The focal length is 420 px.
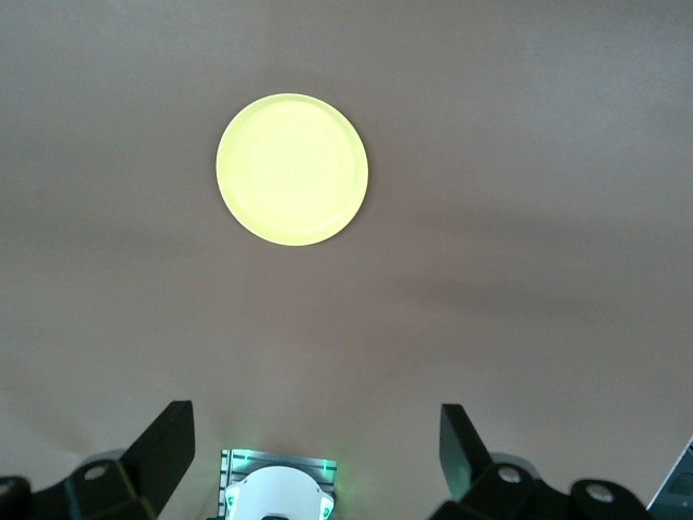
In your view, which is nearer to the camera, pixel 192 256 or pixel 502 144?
pixel 502 144

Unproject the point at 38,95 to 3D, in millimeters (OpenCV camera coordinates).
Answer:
(-371, -198, 495)

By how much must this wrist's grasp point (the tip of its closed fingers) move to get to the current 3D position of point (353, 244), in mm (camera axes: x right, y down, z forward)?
(17, -83, 403)

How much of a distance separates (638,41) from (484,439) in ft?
1.961

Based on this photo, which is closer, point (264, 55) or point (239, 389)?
point (264, 55)

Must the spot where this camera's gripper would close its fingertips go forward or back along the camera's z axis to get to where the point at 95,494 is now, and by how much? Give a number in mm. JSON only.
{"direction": "back", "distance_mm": 66}

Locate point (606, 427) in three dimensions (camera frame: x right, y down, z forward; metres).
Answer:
(0.425, 0.273, 0.684)

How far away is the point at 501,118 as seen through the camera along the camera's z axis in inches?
19.99

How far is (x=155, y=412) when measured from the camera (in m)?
0.668

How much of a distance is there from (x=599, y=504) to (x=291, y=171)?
1.586 ft

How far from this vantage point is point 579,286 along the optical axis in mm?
590

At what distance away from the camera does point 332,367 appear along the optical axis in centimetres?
63.8

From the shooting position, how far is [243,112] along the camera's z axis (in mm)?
495

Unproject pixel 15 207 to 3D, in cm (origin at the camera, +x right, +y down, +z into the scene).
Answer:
(-43.7, -7.1, 54.4)

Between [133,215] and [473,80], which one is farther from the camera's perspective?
[133,215]

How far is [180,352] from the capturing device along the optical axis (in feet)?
2.058

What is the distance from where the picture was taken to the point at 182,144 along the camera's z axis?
51.7 cm

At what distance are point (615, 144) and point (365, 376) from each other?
46.4cm

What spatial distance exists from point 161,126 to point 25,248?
265 mm

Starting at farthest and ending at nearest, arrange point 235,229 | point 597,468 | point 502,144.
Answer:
1. point 597,468
2. point 235,229
3. point 502,144

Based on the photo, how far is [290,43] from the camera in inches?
18.78

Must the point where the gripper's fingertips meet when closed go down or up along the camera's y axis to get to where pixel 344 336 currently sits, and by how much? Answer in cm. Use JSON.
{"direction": "down", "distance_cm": 5.0}

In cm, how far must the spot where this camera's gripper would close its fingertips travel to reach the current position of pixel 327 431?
56.5

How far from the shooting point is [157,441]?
121mm

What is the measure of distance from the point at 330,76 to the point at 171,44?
0.185 meters

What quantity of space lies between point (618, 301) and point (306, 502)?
1.881 ft

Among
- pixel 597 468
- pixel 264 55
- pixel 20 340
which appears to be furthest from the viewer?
pixel 597 468
